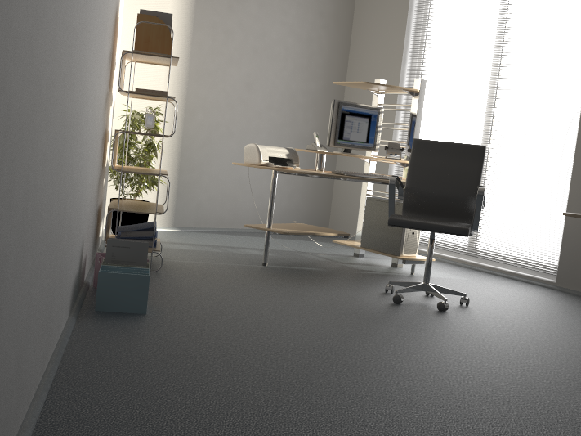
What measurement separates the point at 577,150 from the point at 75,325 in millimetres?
4216

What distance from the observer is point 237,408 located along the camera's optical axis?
2432 millimetres

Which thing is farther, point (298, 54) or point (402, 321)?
point (298, 54)

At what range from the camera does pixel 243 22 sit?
22.9 ft

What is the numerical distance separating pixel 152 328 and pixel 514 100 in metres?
4.35

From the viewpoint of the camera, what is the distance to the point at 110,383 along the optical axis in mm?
2534

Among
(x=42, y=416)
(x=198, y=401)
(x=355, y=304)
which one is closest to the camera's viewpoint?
(x=42, y=416)

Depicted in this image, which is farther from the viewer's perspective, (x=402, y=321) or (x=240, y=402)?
(x=402, y=321)

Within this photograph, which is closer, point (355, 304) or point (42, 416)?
point (42, 416)

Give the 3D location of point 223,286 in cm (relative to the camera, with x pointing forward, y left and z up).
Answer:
(444, 41, -42)

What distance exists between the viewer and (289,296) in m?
4.38

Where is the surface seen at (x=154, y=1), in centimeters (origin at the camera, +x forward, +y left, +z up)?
(639, 120, 192)

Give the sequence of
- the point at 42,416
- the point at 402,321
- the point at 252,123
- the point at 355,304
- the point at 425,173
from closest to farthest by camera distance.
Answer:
the point at 42,416
the point at 402,321
the point at 355,304
the point at 425,173
the point at 252,123

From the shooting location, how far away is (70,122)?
256 centimetres

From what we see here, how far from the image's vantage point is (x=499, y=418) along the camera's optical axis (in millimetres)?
2640

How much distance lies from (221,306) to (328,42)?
4485mm

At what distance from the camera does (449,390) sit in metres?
2.90

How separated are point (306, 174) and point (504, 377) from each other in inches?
101

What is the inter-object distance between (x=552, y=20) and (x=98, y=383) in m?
5.15

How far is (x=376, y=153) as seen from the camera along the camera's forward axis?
6.36 m

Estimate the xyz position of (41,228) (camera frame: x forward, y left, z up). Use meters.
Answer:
(2.06, 0.71, -0.03)

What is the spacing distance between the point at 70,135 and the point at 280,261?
127 inches

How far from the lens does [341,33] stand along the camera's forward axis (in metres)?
7.75
